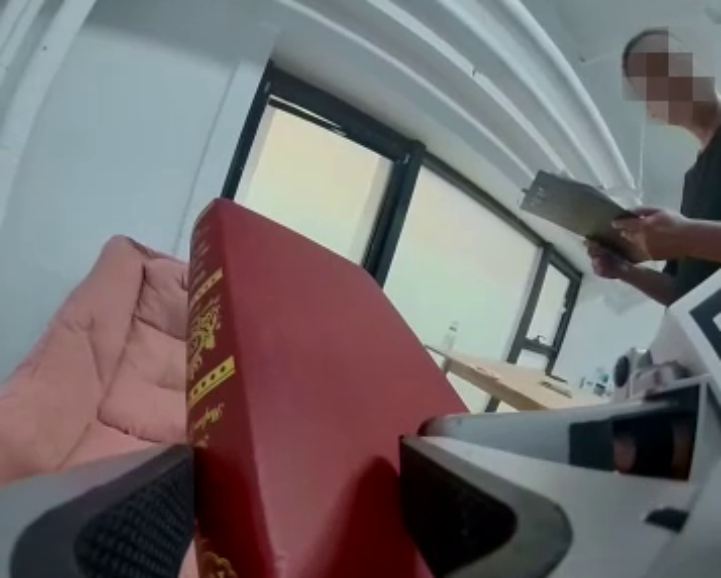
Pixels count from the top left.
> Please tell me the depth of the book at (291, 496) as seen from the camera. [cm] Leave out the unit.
8.7
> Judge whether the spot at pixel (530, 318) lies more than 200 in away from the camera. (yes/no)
No.
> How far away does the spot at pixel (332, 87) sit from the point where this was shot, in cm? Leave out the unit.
129.1
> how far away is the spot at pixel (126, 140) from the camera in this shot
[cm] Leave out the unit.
73.4
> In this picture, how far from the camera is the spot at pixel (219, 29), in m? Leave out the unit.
0.809
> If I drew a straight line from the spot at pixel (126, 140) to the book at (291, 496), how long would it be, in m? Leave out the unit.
1.114
